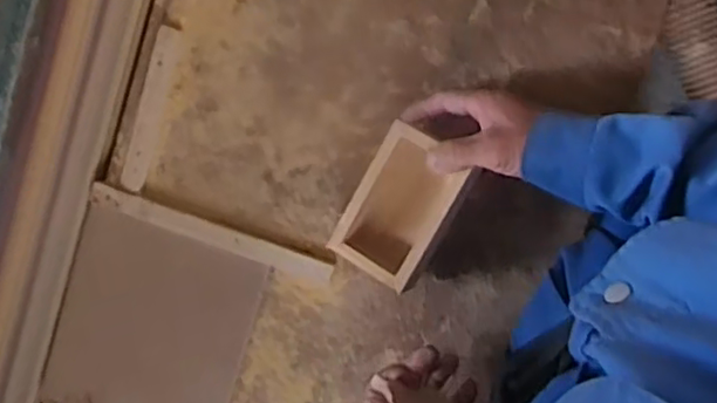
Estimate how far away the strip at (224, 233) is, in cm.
71.0
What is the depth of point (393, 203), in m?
0.61
